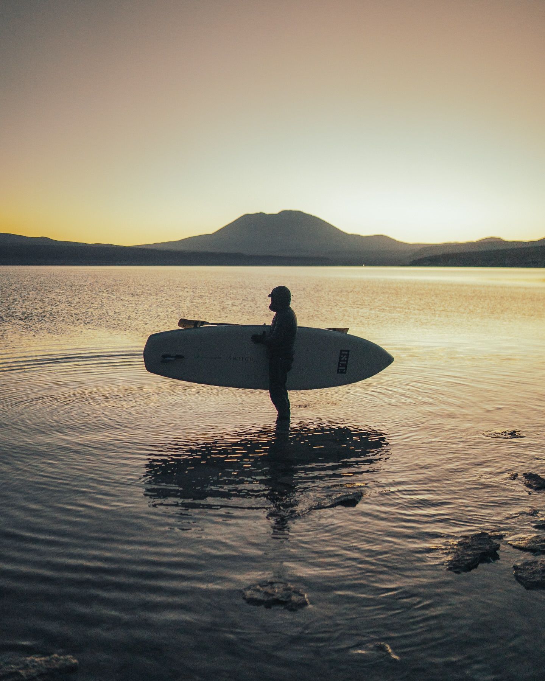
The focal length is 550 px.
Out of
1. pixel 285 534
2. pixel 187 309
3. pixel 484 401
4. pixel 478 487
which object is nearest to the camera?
pixel 285 534

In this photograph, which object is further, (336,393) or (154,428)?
(336,393)

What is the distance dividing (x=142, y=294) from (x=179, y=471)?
44828 mm

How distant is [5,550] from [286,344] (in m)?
5.98

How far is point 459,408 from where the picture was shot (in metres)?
11.5

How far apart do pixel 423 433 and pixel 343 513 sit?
12.8 feet

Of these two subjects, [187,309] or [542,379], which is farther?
[187,309]

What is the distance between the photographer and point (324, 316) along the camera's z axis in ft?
103

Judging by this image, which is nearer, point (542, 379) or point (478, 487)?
point (478, 487)

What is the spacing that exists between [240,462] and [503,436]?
15.5ft

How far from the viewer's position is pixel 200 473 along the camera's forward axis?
775 centimetres

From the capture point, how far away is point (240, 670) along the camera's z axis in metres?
3.87

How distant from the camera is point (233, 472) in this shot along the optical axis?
778 centimetres

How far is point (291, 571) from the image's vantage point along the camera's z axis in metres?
5.11

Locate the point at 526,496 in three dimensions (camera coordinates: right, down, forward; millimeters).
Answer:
(3183, 1960, 6910)

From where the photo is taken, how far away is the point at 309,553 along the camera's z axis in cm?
545

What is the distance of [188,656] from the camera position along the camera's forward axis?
3996 mm

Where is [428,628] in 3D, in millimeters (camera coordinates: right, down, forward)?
(1226, 2256, 4324)

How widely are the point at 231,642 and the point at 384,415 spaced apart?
7.38m

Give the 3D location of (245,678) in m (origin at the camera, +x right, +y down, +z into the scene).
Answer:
(-0.19, 2.32, 3.80)

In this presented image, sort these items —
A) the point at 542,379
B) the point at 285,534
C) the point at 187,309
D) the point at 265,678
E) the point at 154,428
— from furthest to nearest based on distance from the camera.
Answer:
the point at 187,309, the point at 542,379, the point at 154,428, the point at 285,534, the point at 265,678

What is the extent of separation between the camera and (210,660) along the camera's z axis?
13.0ft

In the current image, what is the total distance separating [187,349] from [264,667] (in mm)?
8168
